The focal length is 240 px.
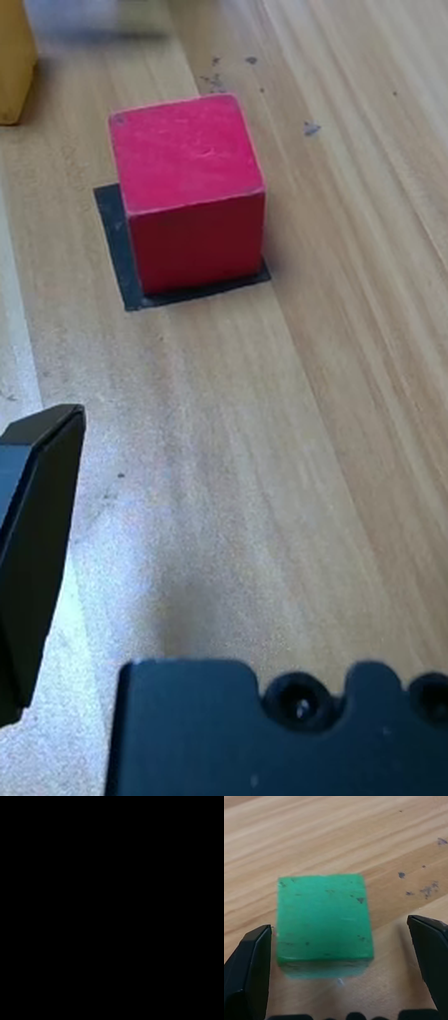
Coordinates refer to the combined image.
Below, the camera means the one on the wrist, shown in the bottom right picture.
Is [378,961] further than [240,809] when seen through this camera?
No

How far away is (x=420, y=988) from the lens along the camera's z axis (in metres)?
0.132

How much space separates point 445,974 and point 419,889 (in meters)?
0.078

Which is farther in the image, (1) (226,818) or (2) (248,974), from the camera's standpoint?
(1) (226,818)

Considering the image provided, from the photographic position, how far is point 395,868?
16.8cm

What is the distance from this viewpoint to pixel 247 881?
15.6 cm

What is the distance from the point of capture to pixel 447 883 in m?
0.165

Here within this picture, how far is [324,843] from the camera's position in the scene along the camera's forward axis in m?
0.175

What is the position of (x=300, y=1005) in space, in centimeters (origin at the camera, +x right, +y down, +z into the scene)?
(-1.8, 5.1, 12.4)

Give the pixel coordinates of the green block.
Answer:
(323, 920)

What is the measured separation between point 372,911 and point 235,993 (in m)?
0.098

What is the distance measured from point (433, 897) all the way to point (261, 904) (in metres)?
0.107

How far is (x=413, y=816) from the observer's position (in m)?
0.192

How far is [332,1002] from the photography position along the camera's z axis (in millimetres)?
125

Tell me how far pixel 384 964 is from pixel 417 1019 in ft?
0.246

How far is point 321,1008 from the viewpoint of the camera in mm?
124

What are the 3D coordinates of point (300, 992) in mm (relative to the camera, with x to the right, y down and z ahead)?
(-19, 45, 127)
